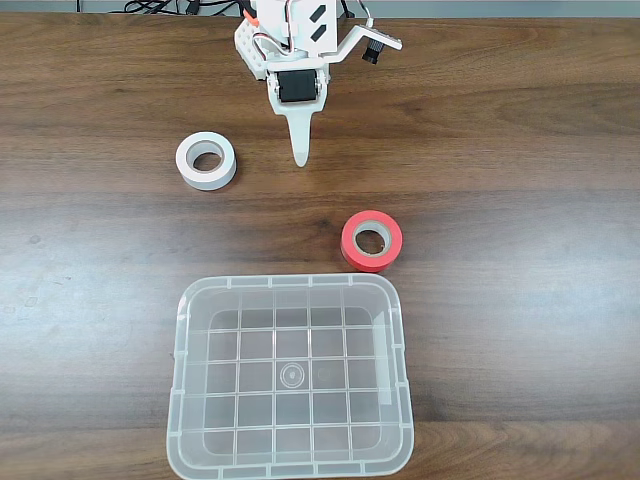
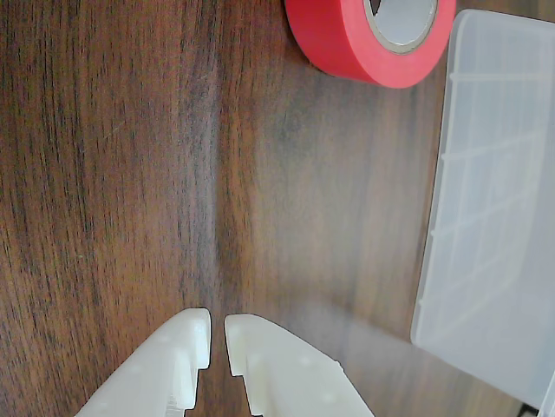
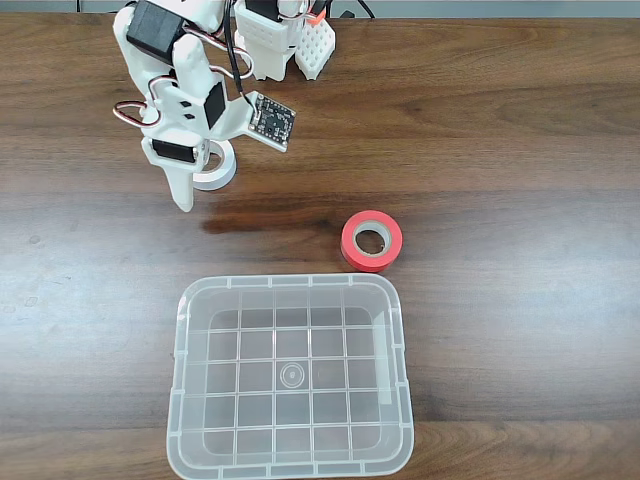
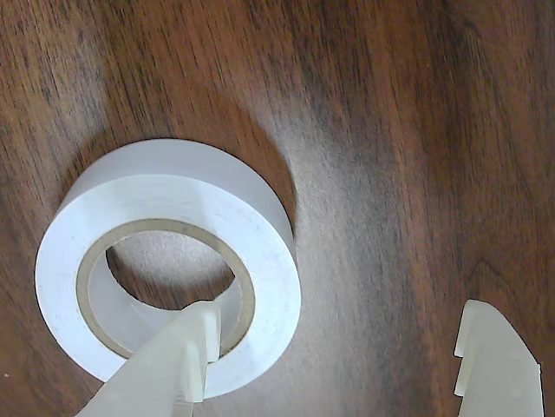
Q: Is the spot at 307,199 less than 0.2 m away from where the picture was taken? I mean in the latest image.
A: Yes.
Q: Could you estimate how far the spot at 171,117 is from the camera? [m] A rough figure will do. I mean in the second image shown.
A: 0.11 m.
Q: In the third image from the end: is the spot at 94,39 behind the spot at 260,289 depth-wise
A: No.
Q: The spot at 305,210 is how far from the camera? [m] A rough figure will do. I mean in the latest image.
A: 0.12 m.
